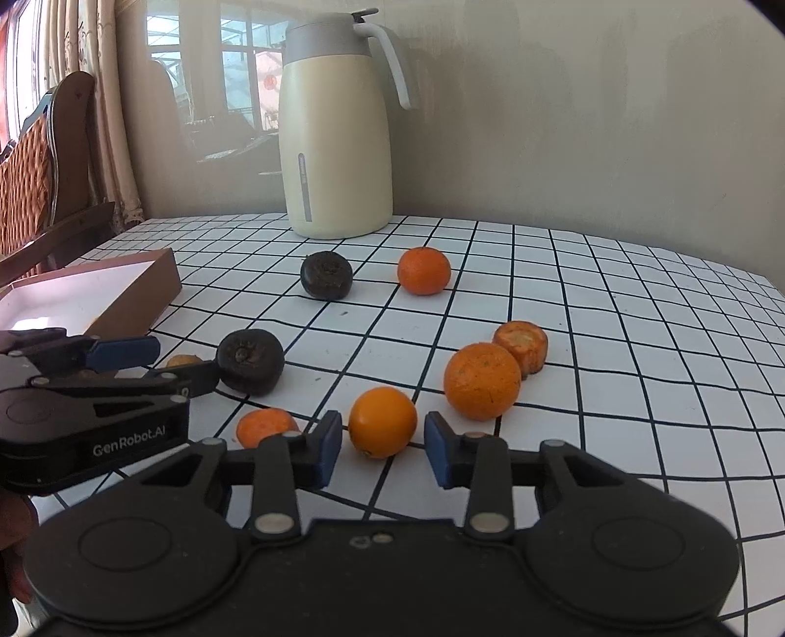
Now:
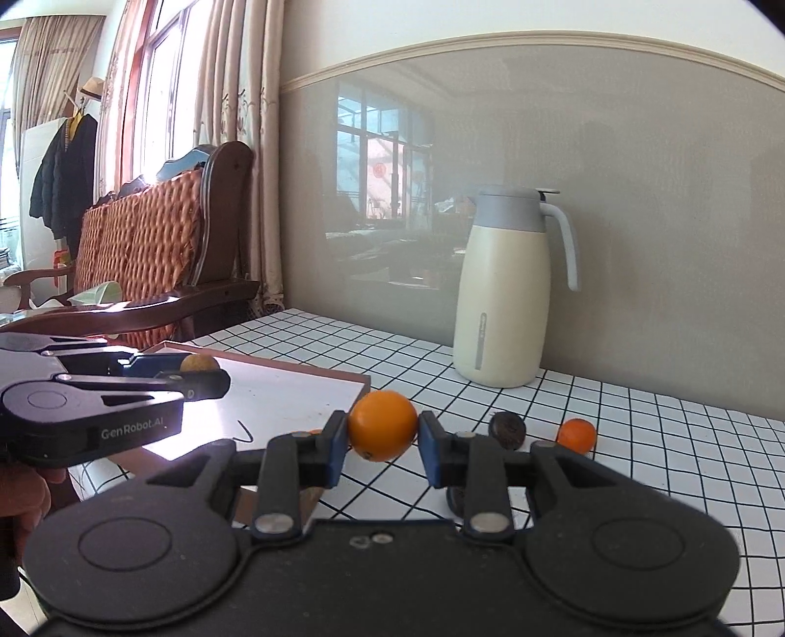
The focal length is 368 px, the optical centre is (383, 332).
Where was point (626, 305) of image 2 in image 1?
[494, 130]
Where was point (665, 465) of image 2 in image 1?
[563, 301]
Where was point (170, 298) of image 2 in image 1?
[29, 242]
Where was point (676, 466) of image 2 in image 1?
[581, 302]
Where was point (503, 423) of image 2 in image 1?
[317, 265]
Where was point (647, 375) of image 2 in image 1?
[537, 210]
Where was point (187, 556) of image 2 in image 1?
on the gripper
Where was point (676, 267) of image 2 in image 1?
[551, 83]
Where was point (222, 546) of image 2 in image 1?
on the gripper
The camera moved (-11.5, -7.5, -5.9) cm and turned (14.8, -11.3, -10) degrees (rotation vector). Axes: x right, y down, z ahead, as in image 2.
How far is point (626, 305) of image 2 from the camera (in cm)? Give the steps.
Match in image 1: (494, 130)
Lens distortion: too large to triangulate
Depth by eye ≈ 46.9 cm
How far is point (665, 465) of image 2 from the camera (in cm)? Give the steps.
Match in image 1: (563, 301)
Lens distortion: too large to triangulate
Depth by eye ≈ 29.6 cm
